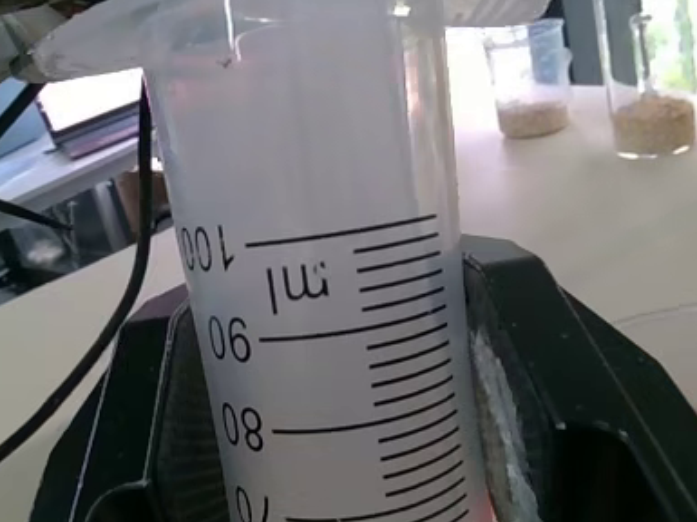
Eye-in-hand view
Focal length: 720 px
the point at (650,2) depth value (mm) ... 507
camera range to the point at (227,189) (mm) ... 74
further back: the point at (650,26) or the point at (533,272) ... point at (650,26)
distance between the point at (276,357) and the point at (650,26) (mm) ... 515
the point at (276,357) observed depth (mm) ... 74
